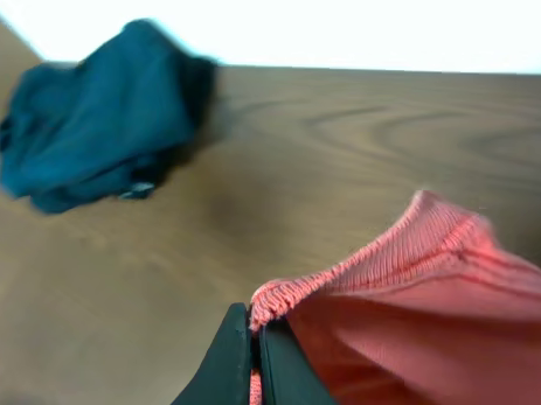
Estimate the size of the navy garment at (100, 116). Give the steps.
Physical size ≈ 32.9 cm
Endpoints: (40, 209), (158, 29)
Apparent size = sqrt((158 - 40)^2 + (209 - 29)^2) = 215 px
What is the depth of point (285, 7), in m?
0.485
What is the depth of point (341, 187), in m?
0.441
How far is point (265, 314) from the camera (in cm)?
8.4
